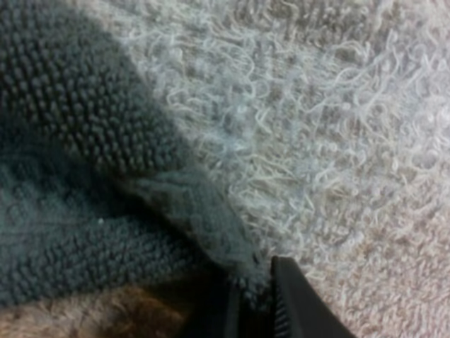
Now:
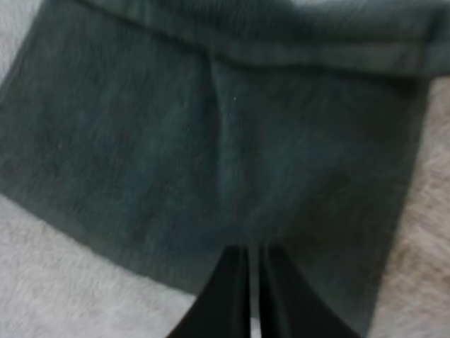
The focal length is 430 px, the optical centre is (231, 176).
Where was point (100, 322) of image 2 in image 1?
out of view
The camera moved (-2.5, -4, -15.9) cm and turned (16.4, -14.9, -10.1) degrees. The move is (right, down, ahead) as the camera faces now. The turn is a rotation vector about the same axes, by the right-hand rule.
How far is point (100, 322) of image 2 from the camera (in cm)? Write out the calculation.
Match in image 1: out of view, so can't triangulate
Estimated depth ≈ 29.7 cm
